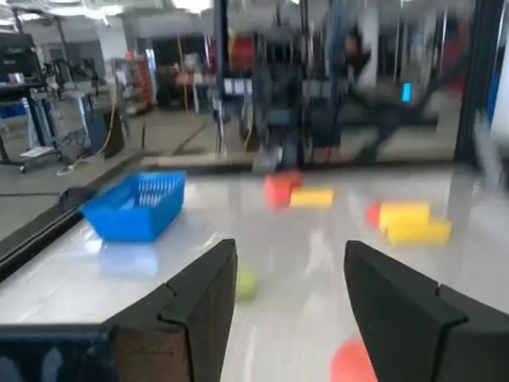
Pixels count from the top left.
For the yellow block at (313,195), what's the left/right correction for the gripper?
Answer:
right: 6.5 centimeters
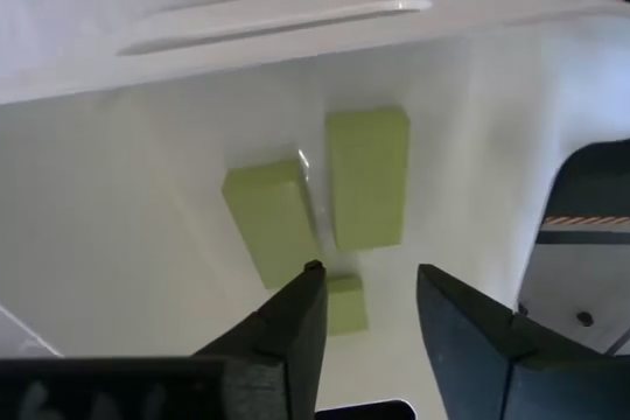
For the light green block at (348,310), what's the left/right correction for the gripper?
Answer:
left: 0.6 centimeters
